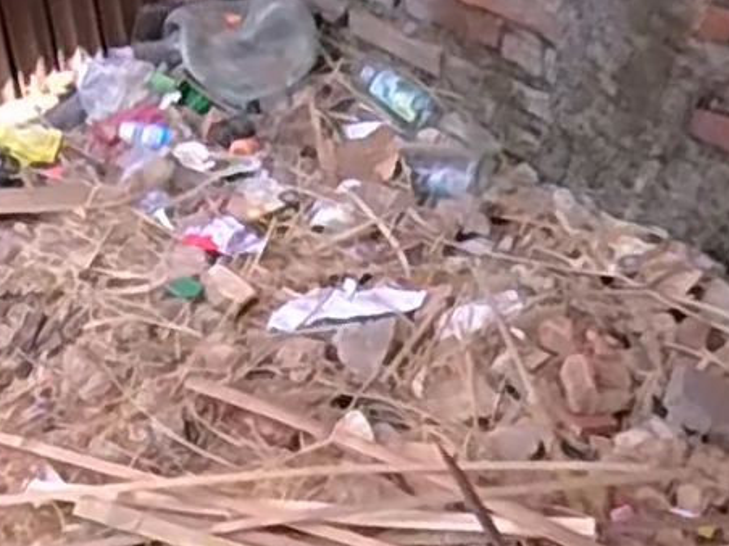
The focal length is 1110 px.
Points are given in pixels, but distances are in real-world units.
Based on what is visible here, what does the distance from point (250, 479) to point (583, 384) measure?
14.87 inches

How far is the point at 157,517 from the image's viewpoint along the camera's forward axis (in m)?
1.048

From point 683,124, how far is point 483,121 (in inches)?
12.28

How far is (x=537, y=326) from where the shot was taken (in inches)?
50.59

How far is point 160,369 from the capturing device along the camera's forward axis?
1263 mm

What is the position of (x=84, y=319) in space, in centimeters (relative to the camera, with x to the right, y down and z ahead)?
(-34.5, 6.0, 134.5)

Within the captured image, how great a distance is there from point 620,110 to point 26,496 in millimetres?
885

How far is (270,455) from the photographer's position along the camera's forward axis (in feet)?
3.711

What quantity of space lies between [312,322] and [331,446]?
232 millimetres

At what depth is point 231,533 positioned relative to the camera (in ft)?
3.348

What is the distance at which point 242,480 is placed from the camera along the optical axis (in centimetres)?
109.6

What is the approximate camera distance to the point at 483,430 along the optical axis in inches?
45.82

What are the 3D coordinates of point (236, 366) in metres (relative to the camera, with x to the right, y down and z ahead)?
(-0.151, 0.111, 1.275)

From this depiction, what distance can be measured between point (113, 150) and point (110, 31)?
279 millimetres

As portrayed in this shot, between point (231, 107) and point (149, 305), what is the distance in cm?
48.7

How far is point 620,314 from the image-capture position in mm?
1332

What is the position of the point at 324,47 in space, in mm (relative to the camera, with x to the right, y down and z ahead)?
(-67, -358, 1837)

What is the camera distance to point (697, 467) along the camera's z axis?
1.101m
